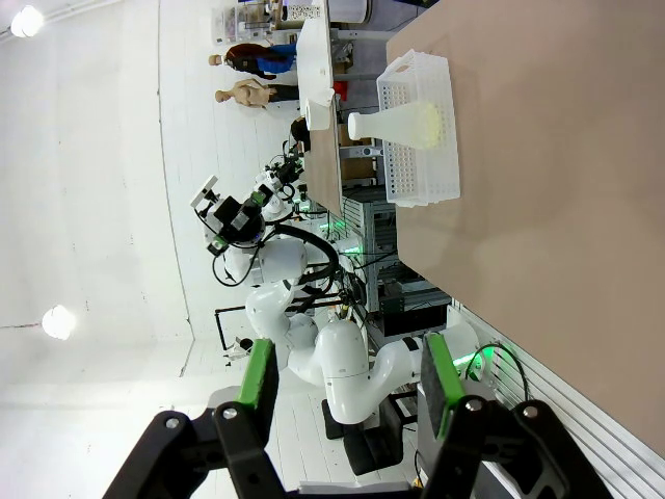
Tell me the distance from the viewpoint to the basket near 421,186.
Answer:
In camera coordinates, the basket near 421,186 has a depth of 68.5 centimeters.
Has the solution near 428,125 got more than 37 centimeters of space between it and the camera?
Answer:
yes
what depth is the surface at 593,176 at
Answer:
The surface at 593,176 appears at a camera distance of 35.1 centimeters.
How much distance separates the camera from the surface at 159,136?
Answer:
In camera coordinates, the surface at 159,136 has a depth of 411.5 centimeters.
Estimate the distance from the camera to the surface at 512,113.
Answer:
The surface at 512,113 lies at roughly 47.7 centimeters from the camera.
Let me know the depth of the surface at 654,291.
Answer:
In camera coordinates, the surface at 654,291 has a depth of 28.1 centimeters.
